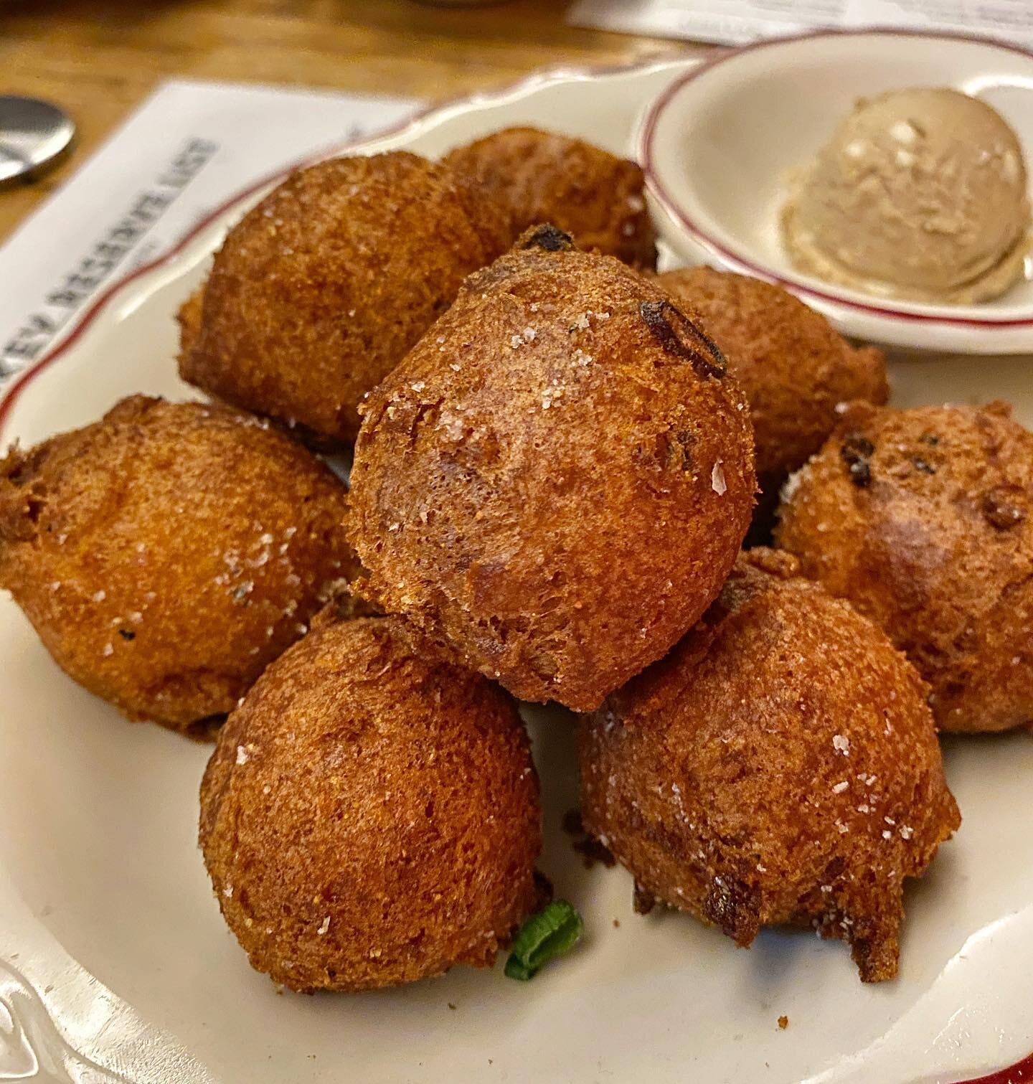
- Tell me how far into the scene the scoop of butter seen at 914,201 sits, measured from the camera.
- 269mm.
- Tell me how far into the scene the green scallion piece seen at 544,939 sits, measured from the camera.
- 180mm.
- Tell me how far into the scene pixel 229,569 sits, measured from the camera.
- 192mm.
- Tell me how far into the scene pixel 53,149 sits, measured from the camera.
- 358mm.
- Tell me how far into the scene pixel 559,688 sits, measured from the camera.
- 161mm.
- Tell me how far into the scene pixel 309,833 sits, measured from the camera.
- 167mm.
